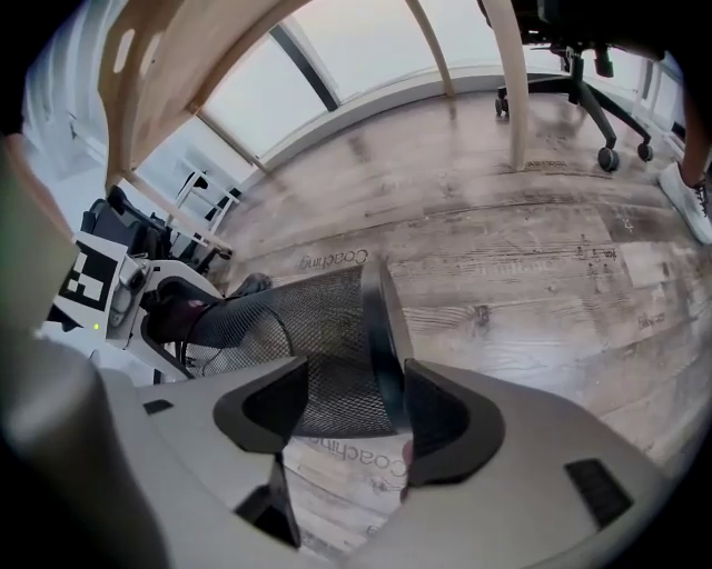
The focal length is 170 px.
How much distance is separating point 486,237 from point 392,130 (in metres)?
0.582

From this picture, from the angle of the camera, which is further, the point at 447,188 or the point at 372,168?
the point at 372,168

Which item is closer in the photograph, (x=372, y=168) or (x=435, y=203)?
(x=435, y=203)

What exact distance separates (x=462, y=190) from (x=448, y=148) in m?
0.188

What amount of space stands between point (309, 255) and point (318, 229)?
0.275ft

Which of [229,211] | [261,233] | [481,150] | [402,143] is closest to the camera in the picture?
[481,150]

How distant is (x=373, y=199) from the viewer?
417 millimetres

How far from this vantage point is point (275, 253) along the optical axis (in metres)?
0.541

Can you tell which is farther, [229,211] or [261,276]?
[229,211]

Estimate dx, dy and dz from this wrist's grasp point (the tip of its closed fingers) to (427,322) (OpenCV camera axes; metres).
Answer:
(0.121, 0.015, 0.150)

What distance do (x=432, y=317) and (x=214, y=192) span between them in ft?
5.968

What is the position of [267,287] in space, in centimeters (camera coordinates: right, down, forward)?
(-26.0, 1.8, 45.4)

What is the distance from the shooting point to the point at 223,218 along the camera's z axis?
49.31 inches

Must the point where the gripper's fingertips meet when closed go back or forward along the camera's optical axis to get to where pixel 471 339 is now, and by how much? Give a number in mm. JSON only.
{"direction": "forward", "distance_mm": 111}

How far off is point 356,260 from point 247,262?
20.74 inches

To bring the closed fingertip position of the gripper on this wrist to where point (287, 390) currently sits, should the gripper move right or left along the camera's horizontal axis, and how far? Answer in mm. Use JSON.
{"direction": "left", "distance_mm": 27}

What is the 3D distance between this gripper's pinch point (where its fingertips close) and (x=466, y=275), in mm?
248

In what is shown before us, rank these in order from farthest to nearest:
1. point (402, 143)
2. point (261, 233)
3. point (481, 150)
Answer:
point (261, 233)
point (402, 143)
point (481, 150)

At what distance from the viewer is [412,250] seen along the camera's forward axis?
0.316 m

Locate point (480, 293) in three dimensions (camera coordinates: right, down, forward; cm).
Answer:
(19.5, 2.1, 23.3)

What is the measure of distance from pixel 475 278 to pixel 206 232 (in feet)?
3.464

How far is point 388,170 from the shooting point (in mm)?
434

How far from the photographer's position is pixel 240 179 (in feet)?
3.628

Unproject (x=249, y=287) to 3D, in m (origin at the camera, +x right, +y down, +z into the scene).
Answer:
(-0.305, 0.018, 0.431)

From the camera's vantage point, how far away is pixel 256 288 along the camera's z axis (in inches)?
16.98

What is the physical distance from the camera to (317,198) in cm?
54.4

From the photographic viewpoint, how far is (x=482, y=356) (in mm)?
201
